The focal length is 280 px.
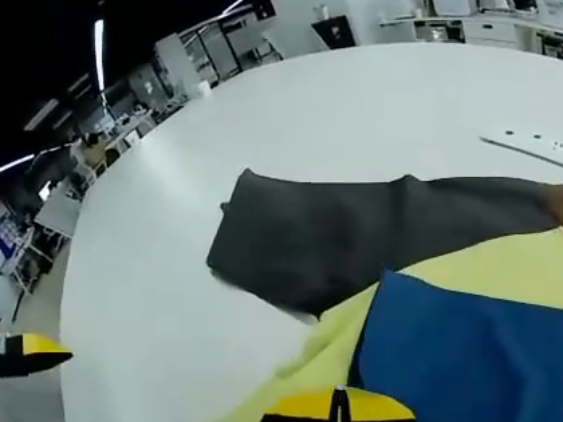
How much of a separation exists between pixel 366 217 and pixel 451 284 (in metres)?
0.086

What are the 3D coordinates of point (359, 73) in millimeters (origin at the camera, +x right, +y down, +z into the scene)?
(163, -327, 583)

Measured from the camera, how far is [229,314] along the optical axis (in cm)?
20.3

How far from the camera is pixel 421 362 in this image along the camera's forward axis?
0.113m

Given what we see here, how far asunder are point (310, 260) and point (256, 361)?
7.9 cm

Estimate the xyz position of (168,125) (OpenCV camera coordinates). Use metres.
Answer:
(-0.524, -0.400, 1.181)

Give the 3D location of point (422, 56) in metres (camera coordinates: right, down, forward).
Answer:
(0.322, -0.403, 0.566)

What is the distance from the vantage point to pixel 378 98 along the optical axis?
413 mm

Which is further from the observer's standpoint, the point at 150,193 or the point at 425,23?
the point at 425,23

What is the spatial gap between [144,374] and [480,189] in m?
0.317

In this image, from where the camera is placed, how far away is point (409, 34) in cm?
199.4

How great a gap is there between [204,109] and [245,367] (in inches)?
40.38

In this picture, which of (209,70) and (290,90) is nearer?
(290,90)

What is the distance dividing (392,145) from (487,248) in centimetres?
17.3

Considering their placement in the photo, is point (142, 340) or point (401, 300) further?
point (142, 340)

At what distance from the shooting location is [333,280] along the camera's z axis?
176mm

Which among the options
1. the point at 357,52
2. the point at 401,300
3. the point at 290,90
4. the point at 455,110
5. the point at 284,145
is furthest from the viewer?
the point at 357,52

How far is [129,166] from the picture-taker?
0.902 metres

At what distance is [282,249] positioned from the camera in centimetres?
21.6

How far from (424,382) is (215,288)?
7.05 inches

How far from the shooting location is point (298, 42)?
2.560 metres

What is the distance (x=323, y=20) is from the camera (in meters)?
1.963

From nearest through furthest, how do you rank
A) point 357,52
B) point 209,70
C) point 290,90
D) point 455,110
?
1. point 455,110
2. point 290,90
3. point 357,52
4. point 209,70
